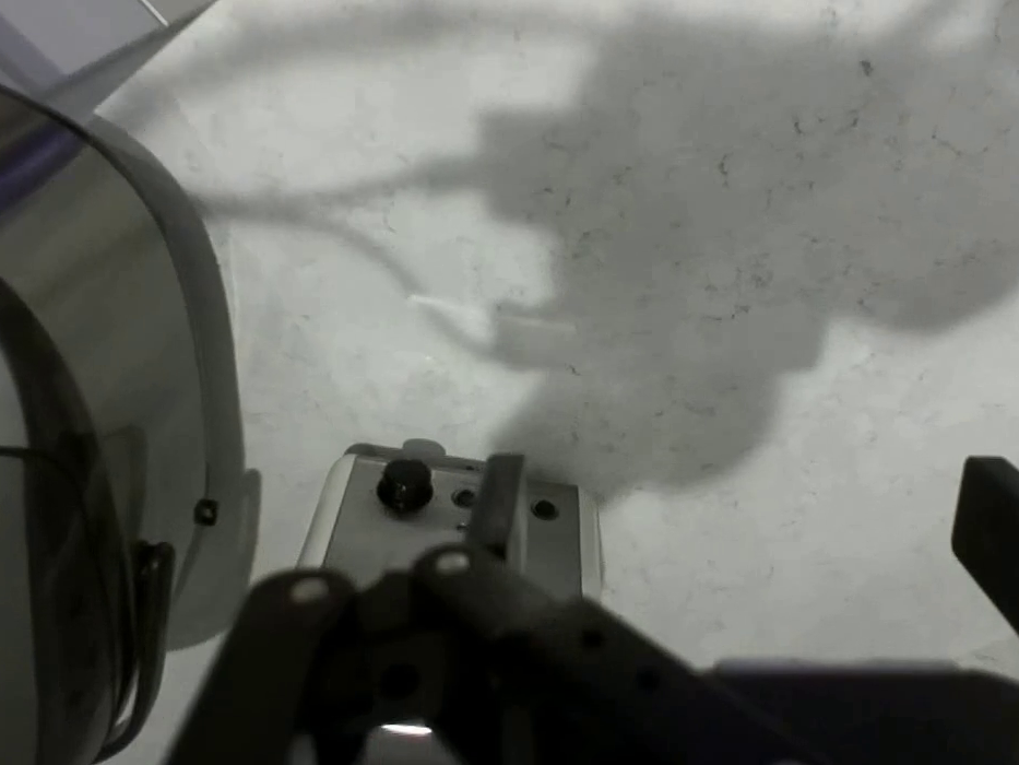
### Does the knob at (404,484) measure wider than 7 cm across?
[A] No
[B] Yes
A

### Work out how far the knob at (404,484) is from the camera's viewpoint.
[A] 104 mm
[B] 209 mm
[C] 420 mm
C

